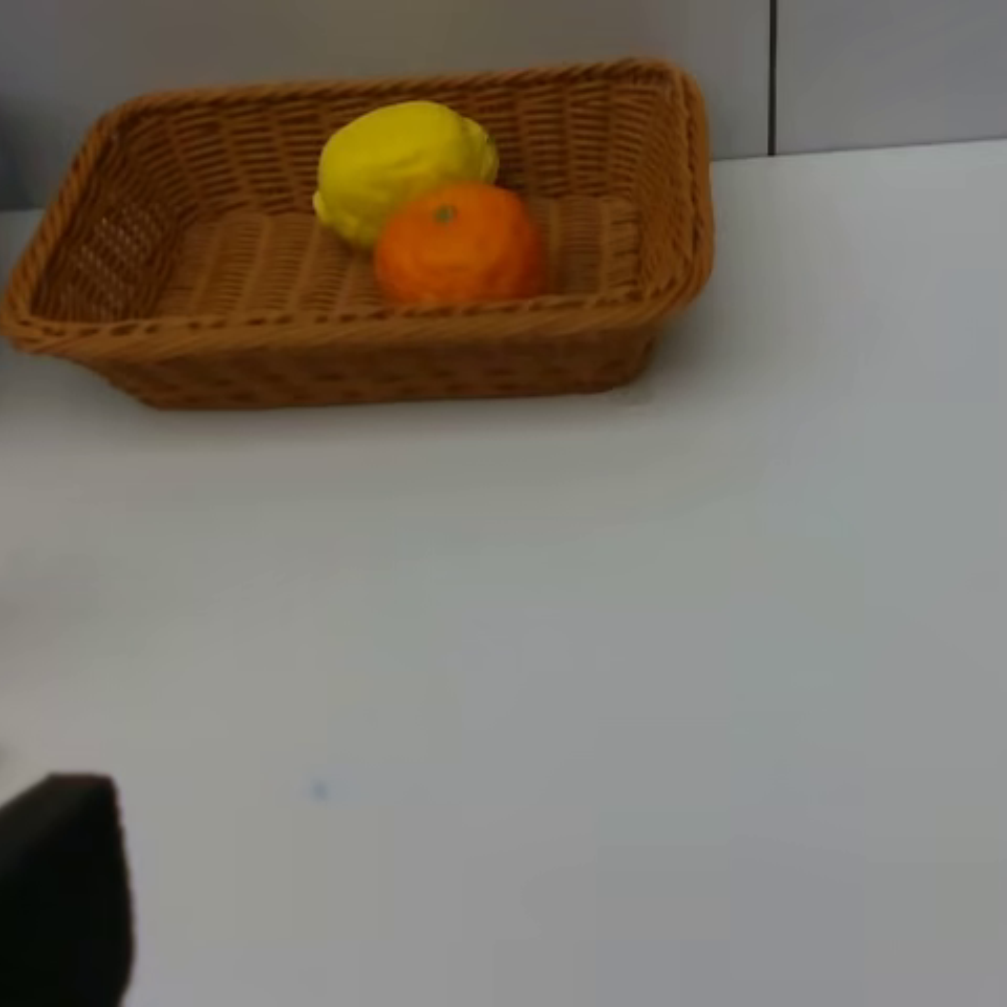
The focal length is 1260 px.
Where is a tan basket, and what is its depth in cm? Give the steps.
Location: (175, 347)
Edges: (15, 265), (712, 219)
Apparent size = √((712 − 15)² + (265 − 219)²) = 699 px
Real size ≈ 30.1 cm
Depth = focal length × real size ÷ apparent size = 1260 × 30.1 ÷ 699 = 54.3 cm
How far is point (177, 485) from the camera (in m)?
0.56
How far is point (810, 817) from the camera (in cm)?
41.0
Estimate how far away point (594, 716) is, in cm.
44.6
